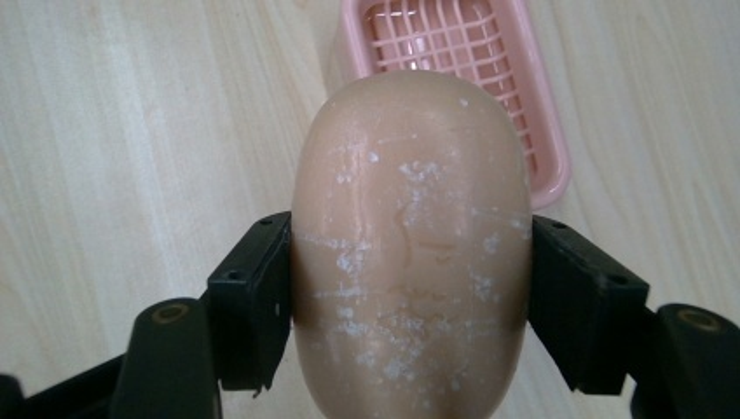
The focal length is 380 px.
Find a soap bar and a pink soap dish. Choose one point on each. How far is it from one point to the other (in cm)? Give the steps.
Soap bar: pixel (412, 226), depth ≈ 7.3 cm
Pink soap dish: pixel (466, 39), depth ≈ 18.1 cm
Gap across the image ≈ 9.3 cm
Depth gap = 18.1 − 7.3 = 10.8 cm
Total distance = √(gap across the image² + depth gap²) = √(9.3² + 10.8²) = 14.3 cm
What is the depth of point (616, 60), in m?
0.210
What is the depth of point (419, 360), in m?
0.072
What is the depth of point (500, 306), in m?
0.078
